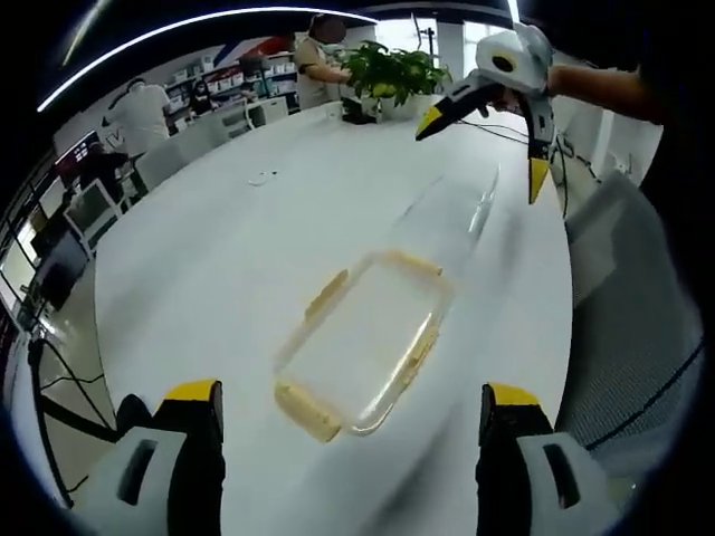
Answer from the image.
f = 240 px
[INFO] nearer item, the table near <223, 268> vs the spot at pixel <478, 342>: the spot at pixel <478, 342>
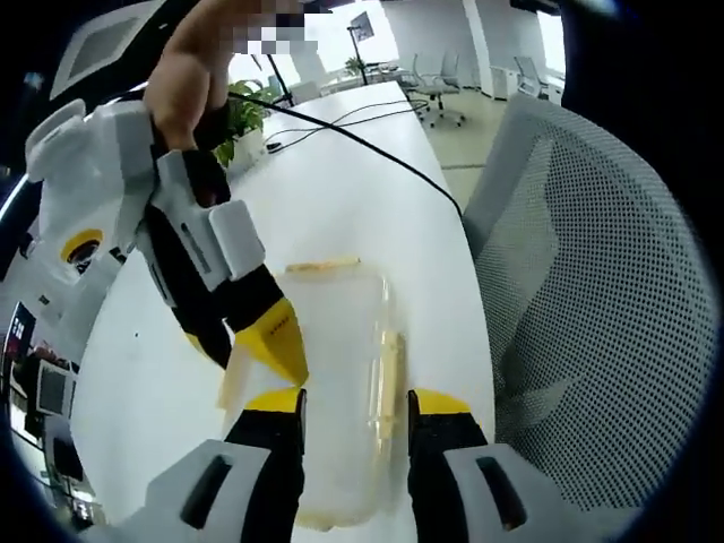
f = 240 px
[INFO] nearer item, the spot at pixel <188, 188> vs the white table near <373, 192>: the spot at pixel <188, 188>
